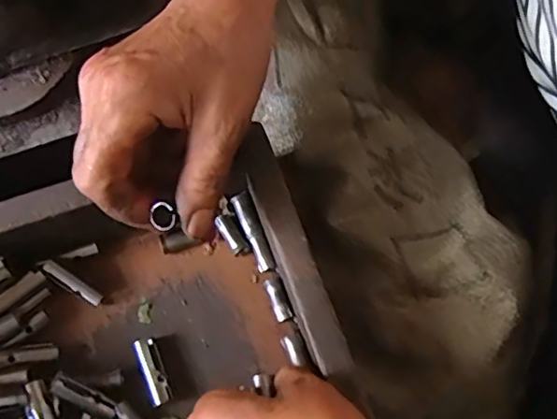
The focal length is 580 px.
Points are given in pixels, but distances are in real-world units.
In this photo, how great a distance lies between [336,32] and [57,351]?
262mm

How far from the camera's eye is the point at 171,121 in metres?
0.254

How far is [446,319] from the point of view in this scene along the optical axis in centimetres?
33.7

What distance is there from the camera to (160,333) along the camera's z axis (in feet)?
1.100

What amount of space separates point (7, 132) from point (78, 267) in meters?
0.087

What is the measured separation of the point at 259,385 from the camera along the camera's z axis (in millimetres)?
294

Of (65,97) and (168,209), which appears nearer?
(168,209)

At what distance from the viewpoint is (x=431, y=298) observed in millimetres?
340

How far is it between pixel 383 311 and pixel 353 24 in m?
0.196

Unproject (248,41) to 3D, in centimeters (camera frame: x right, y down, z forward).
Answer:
(-1.4, -7.6, 26.2)

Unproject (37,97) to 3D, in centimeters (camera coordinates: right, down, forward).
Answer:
(-13.7, -6.4, 33.1)

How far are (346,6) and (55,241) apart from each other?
24.8 centimetres

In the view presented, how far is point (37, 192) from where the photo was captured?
1.000 feet

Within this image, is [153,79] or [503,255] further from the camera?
[503,255]

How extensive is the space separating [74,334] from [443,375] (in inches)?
8.36

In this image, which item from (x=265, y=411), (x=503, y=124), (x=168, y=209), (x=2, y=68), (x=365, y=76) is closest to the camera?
(x=265, y=411)

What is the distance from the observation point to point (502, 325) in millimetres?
331

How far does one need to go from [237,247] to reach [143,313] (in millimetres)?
67

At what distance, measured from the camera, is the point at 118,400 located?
12.55 inches

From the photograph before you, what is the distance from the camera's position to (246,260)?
0.348m

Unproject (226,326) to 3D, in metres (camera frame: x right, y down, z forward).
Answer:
(-0.030, 0.068, 0.339)

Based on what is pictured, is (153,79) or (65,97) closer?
(153,79)

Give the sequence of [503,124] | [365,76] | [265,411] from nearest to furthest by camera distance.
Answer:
[265,411] → [365,76] → [503,124]
